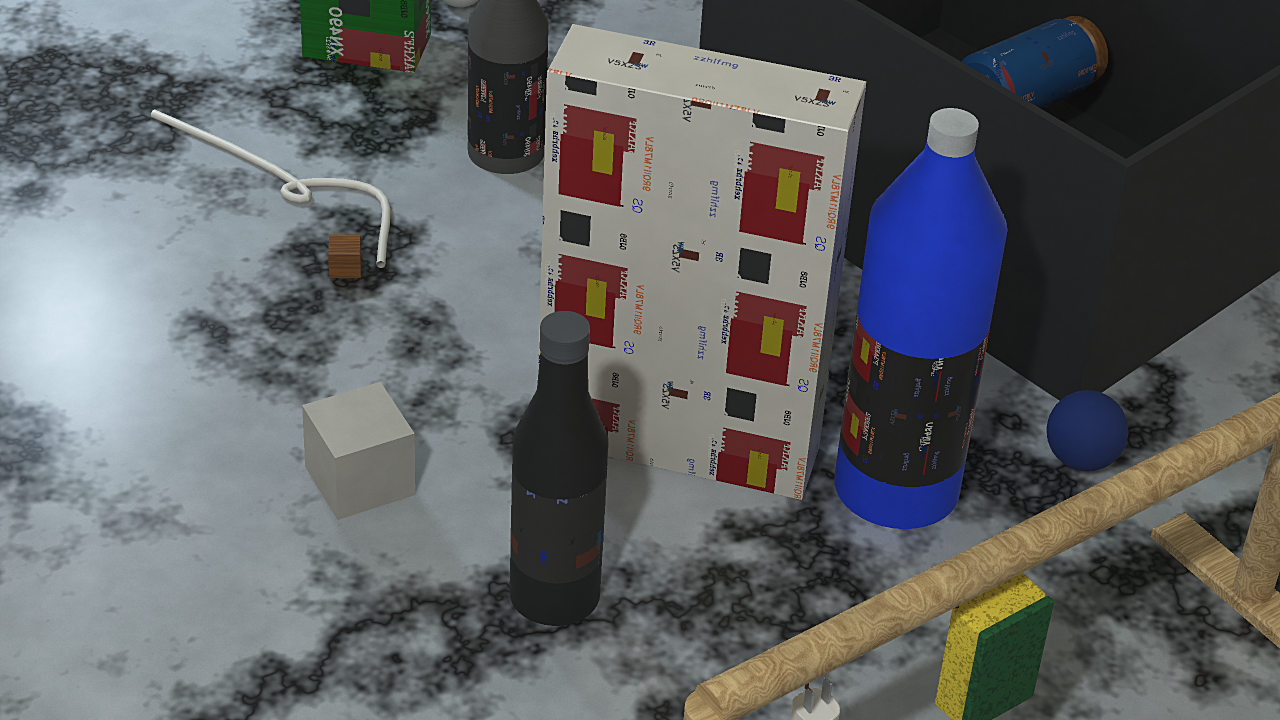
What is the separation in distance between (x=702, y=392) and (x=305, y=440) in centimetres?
27.4

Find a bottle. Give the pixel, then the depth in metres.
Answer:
(921, 333), 1.647 metres

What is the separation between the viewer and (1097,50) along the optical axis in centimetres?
204.5

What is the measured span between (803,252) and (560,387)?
192 millimetres

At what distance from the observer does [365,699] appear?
1623 mm

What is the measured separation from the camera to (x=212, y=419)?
1.81 m

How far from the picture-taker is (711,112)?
1.59 metres

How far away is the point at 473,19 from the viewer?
1.98 meters

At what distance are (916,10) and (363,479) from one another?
0.73 metres

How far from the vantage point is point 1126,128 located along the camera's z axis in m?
2.11

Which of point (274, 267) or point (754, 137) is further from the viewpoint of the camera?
point (274, 267)

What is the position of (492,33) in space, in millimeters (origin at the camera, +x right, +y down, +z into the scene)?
(-113, -249, 1962)

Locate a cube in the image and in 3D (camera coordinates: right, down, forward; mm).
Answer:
(344,256), at (-221, -77, 1921)

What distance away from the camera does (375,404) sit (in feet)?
5.73

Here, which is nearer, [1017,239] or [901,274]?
[901,274]

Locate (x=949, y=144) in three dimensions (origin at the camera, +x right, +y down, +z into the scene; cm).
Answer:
(19.1, -13.3, 158.4)

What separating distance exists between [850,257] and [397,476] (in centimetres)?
43.1

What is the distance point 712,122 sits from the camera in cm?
159.4

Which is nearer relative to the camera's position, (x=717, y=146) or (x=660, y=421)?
(x=717, y=146)
